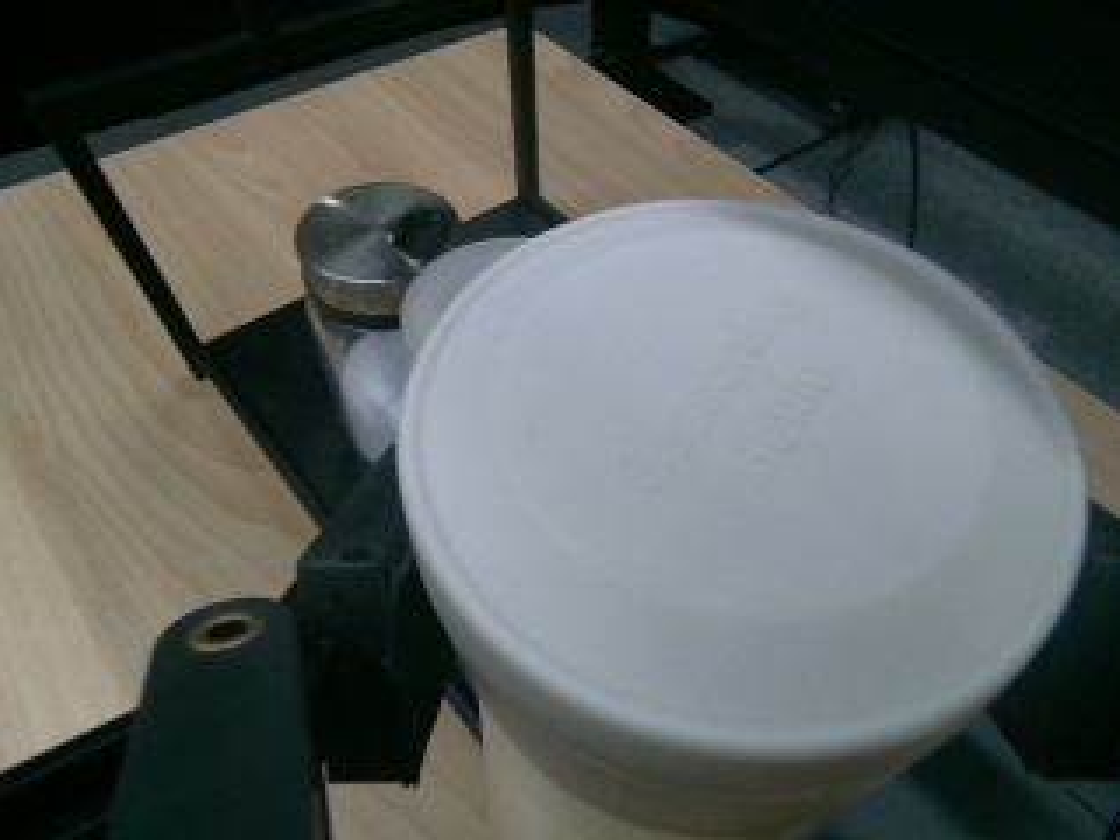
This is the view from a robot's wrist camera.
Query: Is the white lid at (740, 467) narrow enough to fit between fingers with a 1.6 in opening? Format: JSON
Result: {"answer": false}
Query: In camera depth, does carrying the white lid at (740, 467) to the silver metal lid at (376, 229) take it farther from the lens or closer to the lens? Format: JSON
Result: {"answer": "farther"}
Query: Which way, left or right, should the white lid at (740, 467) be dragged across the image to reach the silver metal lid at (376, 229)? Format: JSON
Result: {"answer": "left"}
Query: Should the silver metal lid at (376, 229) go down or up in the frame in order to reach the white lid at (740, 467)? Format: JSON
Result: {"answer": "down"}
